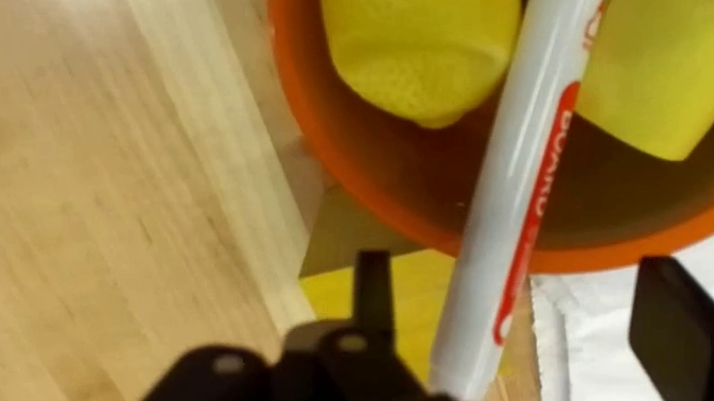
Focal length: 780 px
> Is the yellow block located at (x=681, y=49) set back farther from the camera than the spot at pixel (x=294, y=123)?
No.
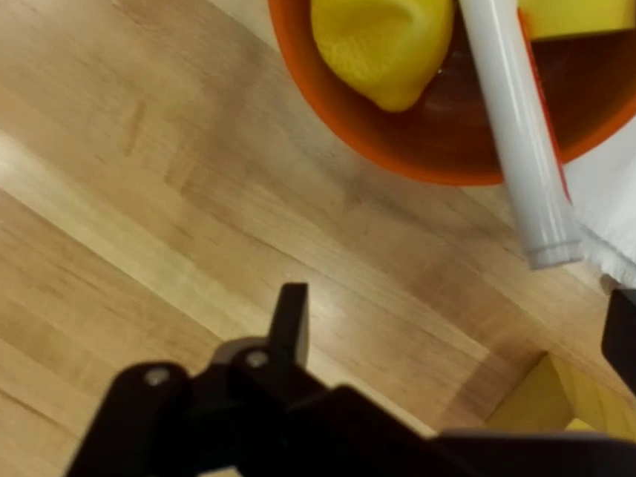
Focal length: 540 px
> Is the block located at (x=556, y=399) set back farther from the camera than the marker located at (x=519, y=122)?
Yes.
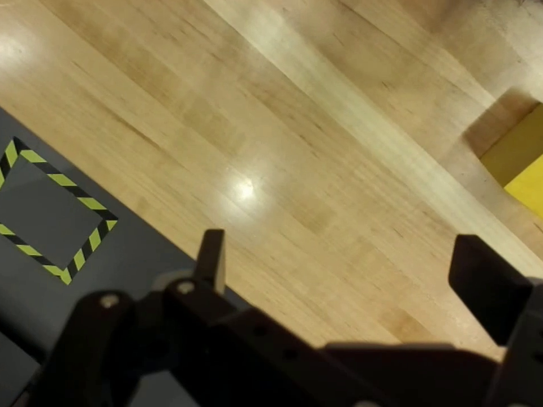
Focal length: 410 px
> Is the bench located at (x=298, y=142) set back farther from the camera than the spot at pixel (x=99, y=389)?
Yes.
